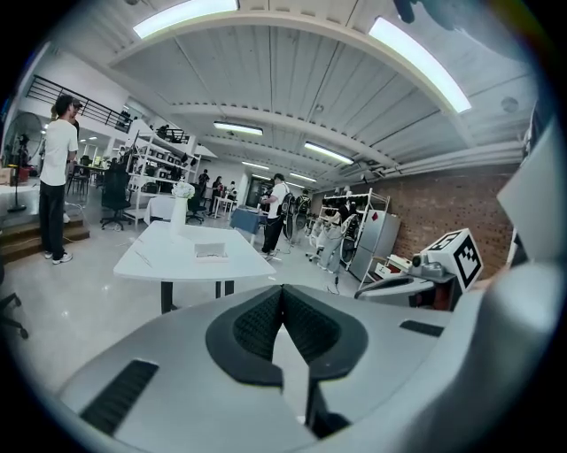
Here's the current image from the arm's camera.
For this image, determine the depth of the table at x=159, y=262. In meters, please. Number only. 0.43
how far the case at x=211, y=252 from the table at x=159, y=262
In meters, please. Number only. 0.26
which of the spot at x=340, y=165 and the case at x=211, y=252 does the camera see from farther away spot at x=340, y=165
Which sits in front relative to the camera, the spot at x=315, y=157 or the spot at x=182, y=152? spot at x=182, y=152
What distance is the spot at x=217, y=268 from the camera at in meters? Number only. 0.54
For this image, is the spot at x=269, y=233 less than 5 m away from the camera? Yes
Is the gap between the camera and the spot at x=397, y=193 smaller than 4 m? Yes
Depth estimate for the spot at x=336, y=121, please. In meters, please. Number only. 2.09
